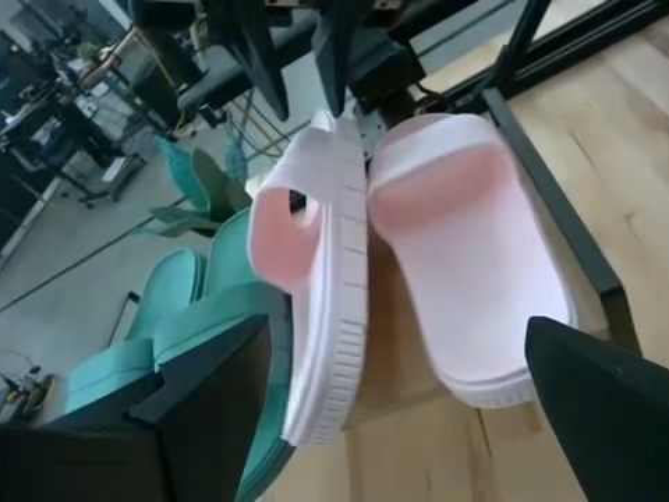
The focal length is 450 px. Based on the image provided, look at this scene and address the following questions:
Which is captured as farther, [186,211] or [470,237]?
[186,211]

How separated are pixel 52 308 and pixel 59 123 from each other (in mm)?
1608

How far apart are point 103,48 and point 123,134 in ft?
2.304

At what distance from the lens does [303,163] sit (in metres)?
0.264

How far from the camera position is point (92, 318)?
9.467ft

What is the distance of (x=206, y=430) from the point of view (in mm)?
73

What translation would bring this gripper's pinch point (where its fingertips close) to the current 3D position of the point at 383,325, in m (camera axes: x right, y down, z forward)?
(0.016, 0.029, 0.185)

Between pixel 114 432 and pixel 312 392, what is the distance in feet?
0.551

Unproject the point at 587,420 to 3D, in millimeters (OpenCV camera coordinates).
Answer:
(47, 31, 80)

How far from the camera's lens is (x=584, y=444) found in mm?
81

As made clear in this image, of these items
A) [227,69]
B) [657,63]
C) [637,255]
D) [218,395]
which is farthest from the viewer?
[227,69]

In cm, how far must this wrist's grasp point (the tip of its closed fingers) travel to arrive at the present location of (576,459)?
4.4

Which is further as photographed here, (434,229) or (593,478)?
(434,229)

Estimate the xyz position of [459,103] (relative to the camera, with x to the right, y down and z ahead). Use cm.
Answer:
(17.6, -20.7, 62.6)

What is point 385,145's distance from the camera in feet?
1.114

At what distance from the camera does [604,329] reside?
0.677ft

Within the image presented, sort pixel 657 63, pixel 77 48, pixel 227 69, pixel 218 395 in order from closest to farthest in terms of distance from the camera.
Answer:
pixel 218 395 < pixel 657 63 < pixel 227 69 < pixel 77 48

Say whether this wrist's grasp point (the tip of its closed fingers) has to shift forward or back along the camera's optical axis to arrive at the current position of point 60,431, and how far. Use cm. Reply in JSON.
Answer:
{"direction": "back", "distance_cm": 6.5}

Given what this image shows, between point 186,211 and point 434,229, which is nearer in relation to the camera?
point 434,229

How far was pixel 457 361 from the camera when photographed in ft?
0.720

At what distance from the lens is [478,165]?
0.265 metres

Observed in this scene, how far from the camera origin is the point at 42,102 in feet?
12.329

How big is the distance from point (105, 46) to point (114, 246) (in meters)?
1.735

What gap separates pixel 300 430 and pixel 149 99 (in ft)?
13.576

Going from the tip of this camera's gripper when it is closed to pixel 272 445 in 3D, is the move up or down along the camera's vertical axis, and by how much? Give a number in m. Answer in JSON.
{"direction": "down", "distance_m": 0.091}

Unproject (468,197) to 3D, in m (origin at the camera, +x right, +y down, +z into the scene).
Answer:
(0.083, -0.033, 0.275)

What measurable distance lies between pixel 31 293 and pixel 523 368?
175.62 inches
